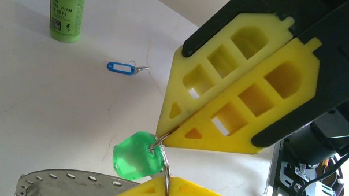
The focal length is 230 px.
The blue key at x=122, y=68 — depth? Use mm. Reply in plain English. Around 397 millimetres.
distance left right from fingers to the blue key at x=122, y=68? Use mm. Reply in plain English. Approximately 78 millimetres to the left.
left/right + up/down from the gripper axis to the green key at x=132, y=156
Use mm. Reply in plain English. Just 16 millimetres to the left and 6 millimetres up.
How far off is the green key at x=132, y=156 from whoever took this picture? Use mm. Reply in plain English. Roughly 103 millimetres.
